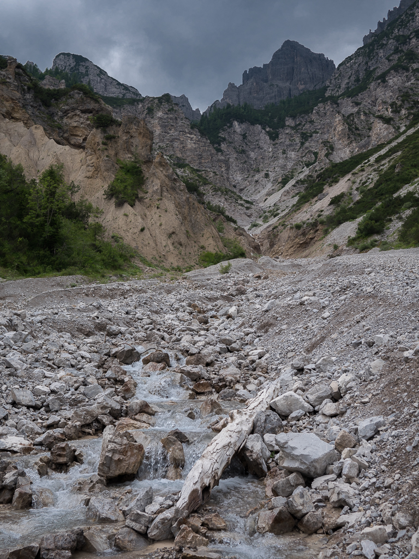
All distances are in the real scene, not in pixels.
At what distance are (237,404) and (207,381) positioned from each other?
162cm

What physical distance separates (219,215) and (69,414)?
49.8m

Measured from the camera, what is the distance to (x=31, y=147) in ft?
129

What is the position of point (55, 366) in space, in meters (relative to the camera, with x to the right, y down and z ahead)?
(-4.47, 2.52, 9.89)

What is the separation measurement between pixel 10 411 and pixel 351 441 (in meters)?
7.02

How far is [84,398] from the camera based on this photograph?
8531 mm

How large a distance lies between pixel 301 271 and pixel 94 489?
20454 mm

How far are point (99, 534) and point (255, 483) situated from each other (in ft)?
8.30

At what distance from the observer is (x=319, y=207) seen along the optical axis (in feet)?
208

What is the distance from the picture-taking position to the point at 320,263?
2388cm

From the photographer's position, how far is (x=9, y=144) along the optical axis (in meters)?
37.8

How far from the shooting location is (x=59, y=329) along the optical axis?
12594 mm

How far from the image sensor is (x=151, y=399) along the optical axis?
9.38 m

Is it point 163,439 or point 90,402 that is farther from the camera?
point 90,402

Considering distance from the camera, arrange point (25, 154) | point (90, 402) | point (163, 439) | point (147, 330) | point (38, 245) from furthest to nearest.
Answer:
point (25, 154) → point (38, 245) → point (147, 330) → point (90, 402) → point (163, 439)

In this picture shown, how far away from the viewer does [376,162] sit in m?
61.7

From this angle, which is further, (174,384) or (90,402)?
(174,384)

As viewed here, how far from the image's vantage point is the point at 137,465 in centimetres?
608

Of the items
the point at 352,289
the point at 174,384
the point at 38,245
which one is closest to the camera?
the point at 174,384

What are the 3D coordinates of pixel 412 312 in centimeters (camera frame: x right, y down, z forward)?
(500, 81, 839)

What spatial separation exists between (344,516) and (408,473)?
95cm

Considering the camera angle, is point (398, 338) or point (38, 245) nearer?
point (398, 338)

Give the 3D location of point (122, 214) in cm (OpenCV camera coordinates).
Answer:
(-941, -699, 3688)
